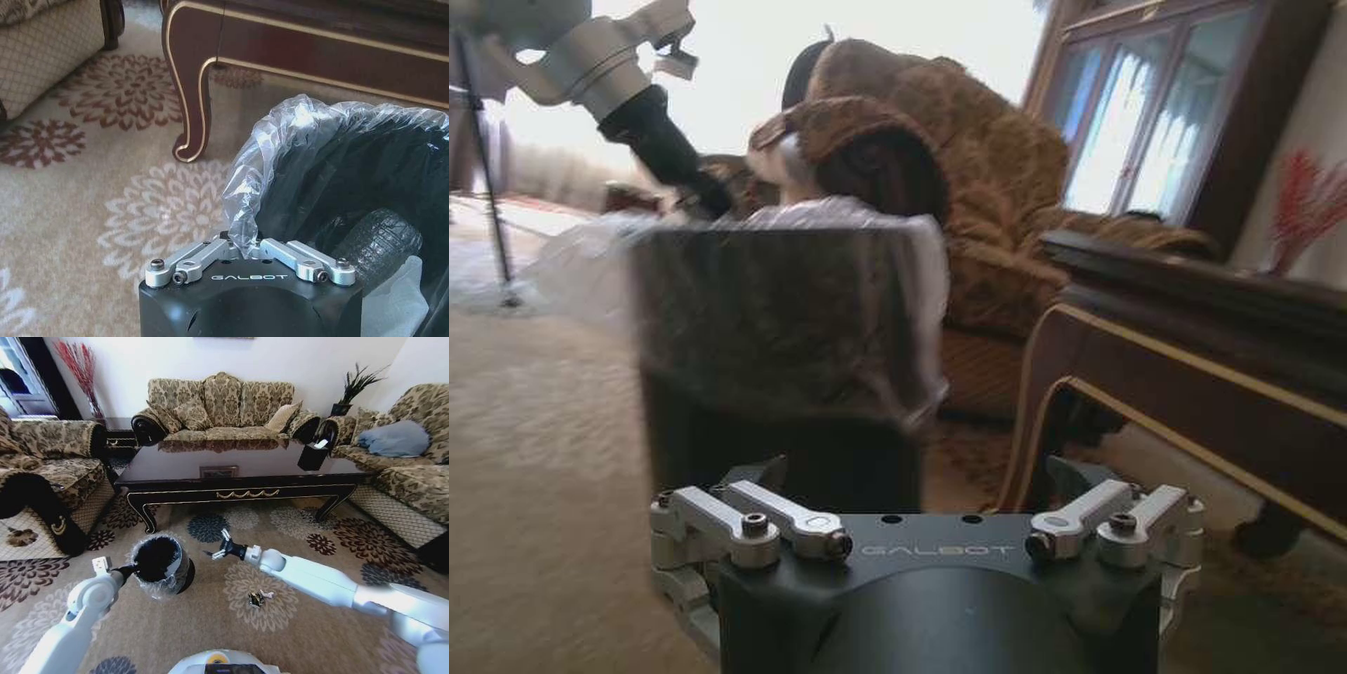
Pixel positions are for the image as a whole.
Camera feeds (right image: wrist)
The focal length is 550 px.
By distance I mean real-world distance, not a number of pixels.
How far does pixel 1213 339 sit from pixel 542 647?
28.71 inches

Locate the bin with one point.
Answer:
(788, 338)

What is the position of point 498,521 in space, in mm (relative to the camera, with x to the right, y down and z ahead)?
(-450, 206, 622)

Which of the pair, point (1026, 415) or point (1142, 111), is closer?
point (1026, 415)

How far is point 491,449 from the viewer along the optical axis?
74.8cm

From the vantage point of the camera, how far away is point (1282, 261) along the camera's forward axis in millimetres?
2377

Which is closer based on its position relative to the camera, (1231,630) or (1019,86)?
(1231,630)

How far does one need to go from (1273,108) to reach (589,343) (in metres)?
3.026

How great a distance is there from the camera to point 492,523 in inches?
24.32

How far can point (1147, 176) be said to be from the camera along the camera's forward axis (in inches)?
114.18

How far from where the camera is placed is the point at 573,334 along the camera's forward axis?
123.2 cm

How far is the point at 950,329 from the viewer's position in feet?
4.267

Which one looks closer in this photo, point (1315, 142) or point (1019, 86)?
point (1315, 142)

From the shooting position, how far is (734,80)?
3201mm

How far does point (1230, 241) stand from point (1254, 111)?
23.56 inches

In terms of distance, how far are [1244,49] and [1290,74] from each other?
280 millimetres

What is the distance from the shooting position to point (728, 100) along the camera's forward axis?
10.558 ft

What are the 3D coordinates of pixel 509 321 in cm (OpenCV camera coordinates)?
(-83.0, -4.2, 118.8)
